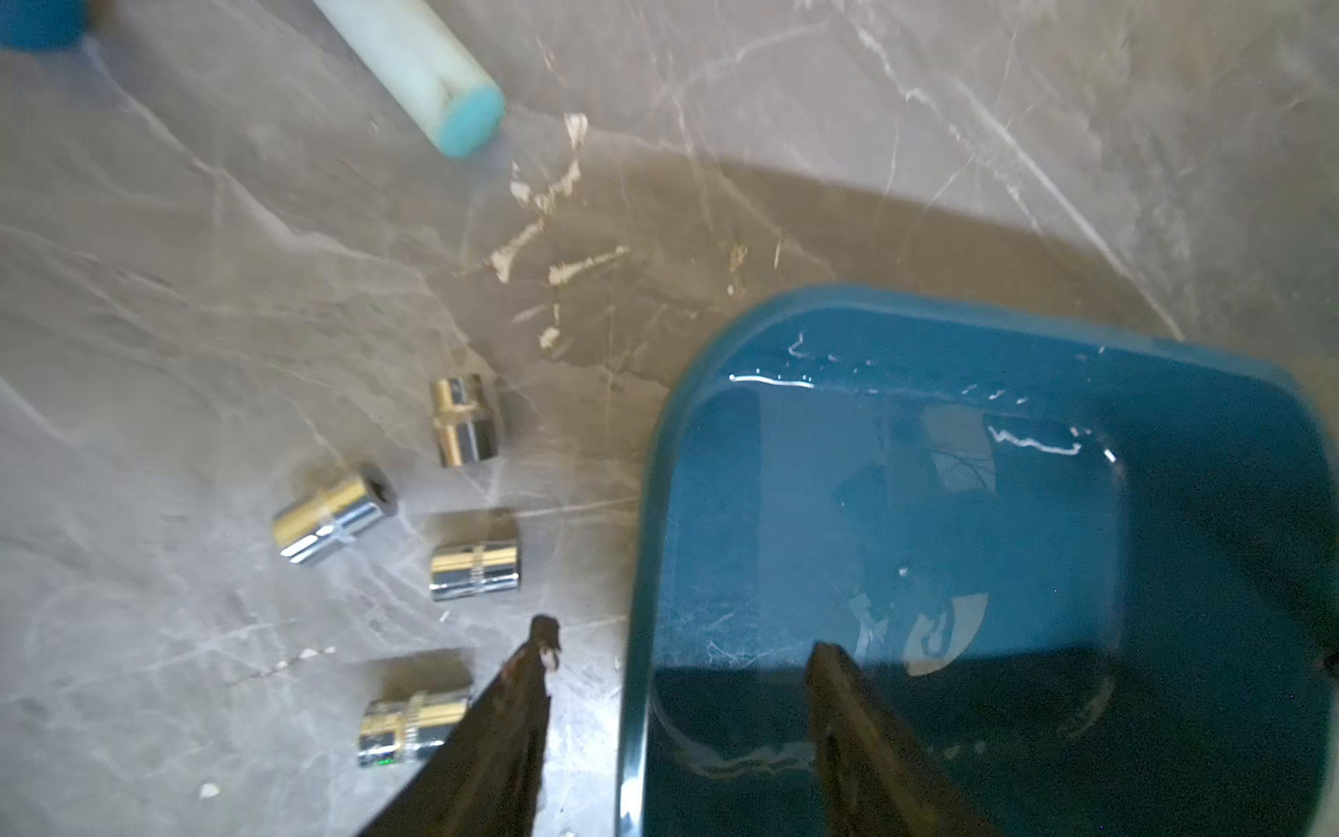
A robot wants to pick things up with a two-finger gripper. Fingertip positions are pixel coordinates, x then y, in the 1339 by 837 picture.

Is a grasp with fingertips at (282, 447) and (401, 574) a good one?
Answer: Yes

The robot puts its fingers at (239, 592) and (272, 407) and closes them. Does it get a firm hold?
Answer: No

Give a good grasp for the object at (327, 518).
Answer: [[303, 451], [381, 568]]

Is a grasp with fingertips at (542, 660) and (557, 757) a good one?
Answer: No

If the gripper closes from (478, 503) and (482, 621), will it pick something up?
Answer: Yes

